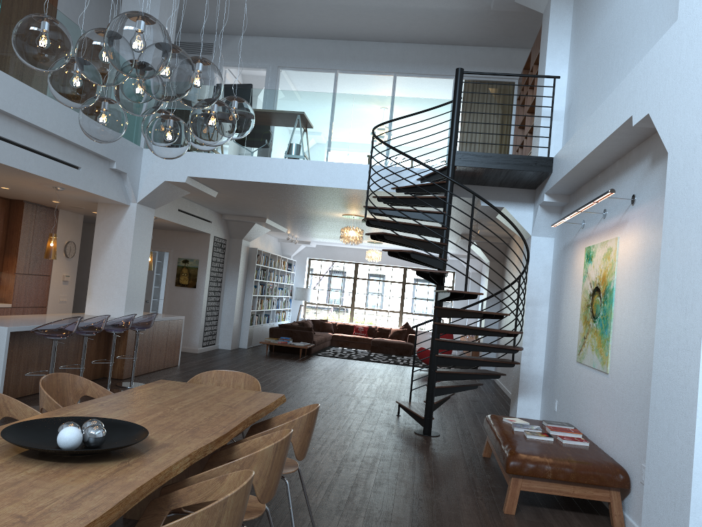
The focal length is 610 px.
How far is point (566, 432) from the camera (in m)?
5.52
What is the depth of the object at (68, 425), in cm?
265.5
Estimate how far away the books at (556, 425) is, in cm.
585.9
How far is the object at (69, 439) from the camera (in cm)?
256.3
